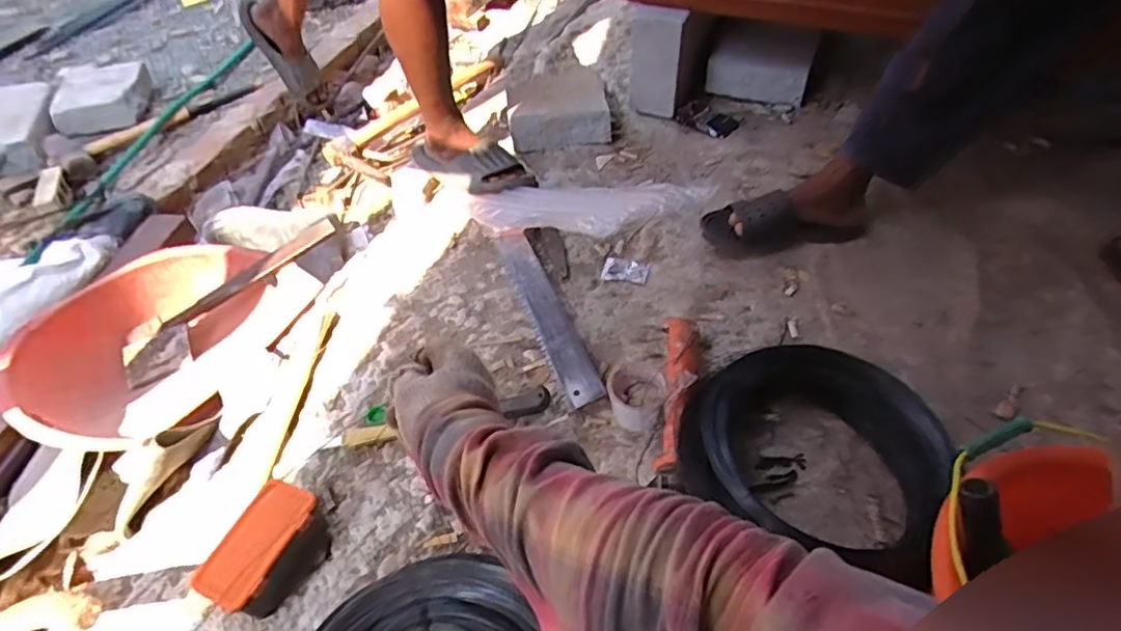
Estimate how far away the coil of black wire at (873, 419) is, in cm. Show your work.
Edges: (690, 399), (947, 496)
True size ≈ 34.4 cm
Apparent size = √((947 - 690)² + (496 - 399)²) = 275 px
Focal length ≈ 640 px
Depth = focal length · true size / apparent size = 640 · 34.4 / 275 = 80.1 cm
